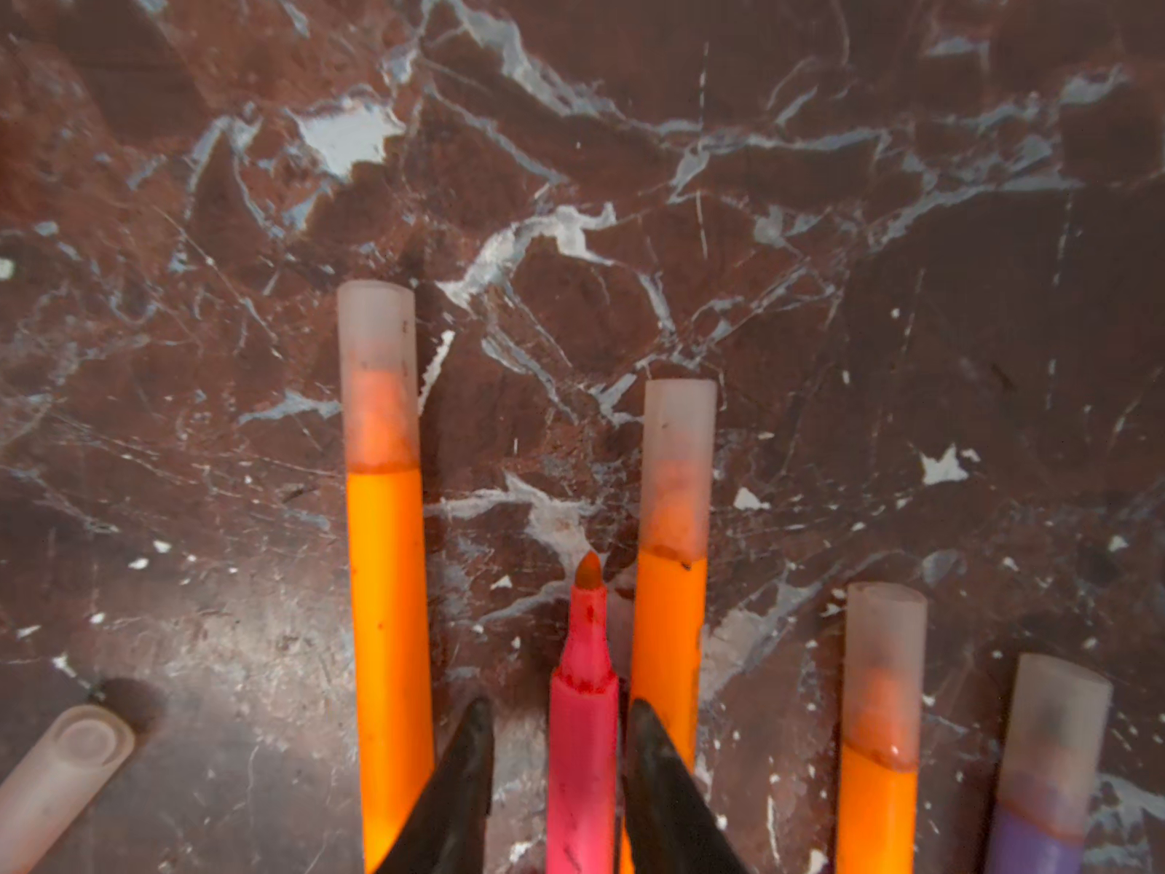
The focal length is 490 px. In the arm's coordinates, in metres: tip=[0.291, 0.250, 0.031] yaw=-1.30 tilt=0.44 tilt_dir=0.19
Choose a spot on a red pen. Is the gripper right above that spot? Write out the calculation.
Red pen: pixel (582, 733)
Spot straight below the gripper: (544, 682)
Offset right in the image ≈ 0.008 m
Offset up in the image ≈ -0.007 m
Image right, in the arm's axes = (cos(yaw), sin(yaw)) = (cos(-1.30), sin(-1.30)) = (0.267, -0.964)
Image up, in the arm's axes = (-sin(yaw), cos(yaw)) = (0.964, 0.267)
Move = offset right × image right + offset up × image up = 0.008 × (0.267, -0.964) + (-0.007) × (0.964, 0.267) = (-0.005, -0.010) m
Target = tip + move = (0.291, 0.250) + (-0.005, -0.010) = (0.286, 0.240) m
Distance to move = √((-0.005)² + (-0.010)²) = 0.011 m
Lined up (within 0.02 m)? 0.011 < 0.02, so yes
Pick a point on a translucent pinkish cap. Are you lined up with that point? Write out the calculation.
Translucent pinkish cap: pixel (884, 644)
Spot straight below the gripper: (544, 682)
Offset right in the image ≈ 0.077 m
Offset up in the image ≈ 0.007 m
Image right, in the arm's axes = (cos(yaw), sin(yaw)) = (cos(-1.30), sin(-1.30)) = (0.267, -0.964)
Image up, in the arm's axes = (-sin(yaw), cos(yaw)) = (0.964, 0.267)
Move = offset right × image right + offset up × image up = 0.077 × (0.267, -0.964) + 0.007 × (0.964, 0.267) = (0.027, -0.072) m
Target = tip + move = (0.291, 0.250) + (0.027, -0.072) = (0.318, 0.178) m
Distance to move = √(0.027² + (-0.072)²) = 0.077 m
Lined up (within 0.02 m)? 0.077 ≥ 0.02, so no
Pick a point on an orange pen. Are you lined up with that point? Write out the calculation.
Orange pen: pixel (384, 508)
Spot straight below the gripper: (544, 682)
Offset right in the image ≈ -0.033 m
Offset up in the image ≈ 0.038 m
Image right, in the arm's axes = (cos(yaw), sin(yaw)) = (cos(-1.30), sin(-1.30)) = (0.267, -0.964)
Image up, in the arm's axes = (-sin(yaw), cos(yaw)) = (0.964, 0.267)
Move = offset right × image right + offset up × image up = -0.033 × (0.267, -0.964) + 0.038 × (0.964, 0.267) = (0.028, 0.042) m
Target = tip + move = (0.291, 0.250) + (0.028, 0.042) = (0.319, 0.292) m
Distance to move = √(0.028² + 0.042²) = 0.050 m
Lined up (within 0.02 m)? 0.050 ≥ 0.02, so no
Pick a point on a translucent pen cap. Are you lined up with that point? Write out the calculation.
Translucent pen cap: pixel (374, 304)
Spot straight below the gripper: (544, 682)
Offset right in the image ≈ -0.034 m
Offset up in the image ≈ 0.076 m
Image right, in the arm's axes = (cos(yaw), sin(yaw)) = (cos(-1.30), sin(-1.30)) = (0.267, -0.964)
Image up, in the arm's axes = (-sin(yaw), cos(yaw)) = (0.964, 0.267)
Move = offset right × image right + offset up × image up = -0.034 × (0.267, -0.964) + 0.076 × (0.964, 0.267) = (0.064, 0.053) m
Target = tip + move = (0.291, 0.250) + (0.064, 0.053) = (0.355, 0.303) m
Distance to move = √(0.064² + 0.053²) = 0.083 m
Lined up (within 0.02 m)? 0.083 ≥ 0.02, so no
